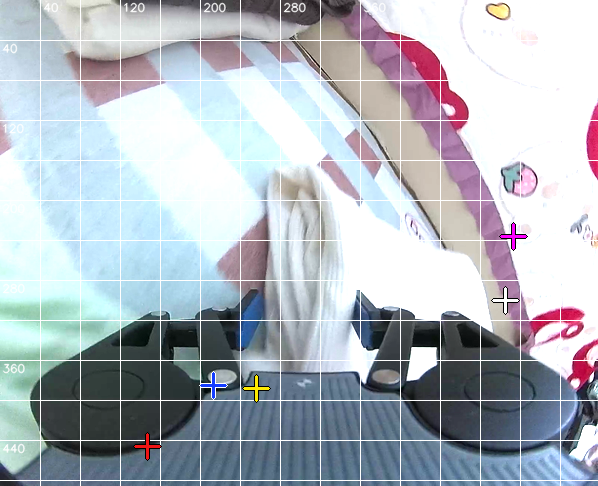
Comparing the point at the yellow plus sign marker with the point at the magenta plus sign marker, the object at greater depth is the point at the magenta plus sign marker.
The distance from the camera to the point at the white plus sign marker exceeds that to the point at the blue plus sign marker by 44.4 centimeters.
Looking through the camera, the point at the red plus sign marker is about 3.7 centimeters away.
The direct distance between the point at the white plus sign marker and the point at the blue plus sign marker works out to 66.5 centimeters.
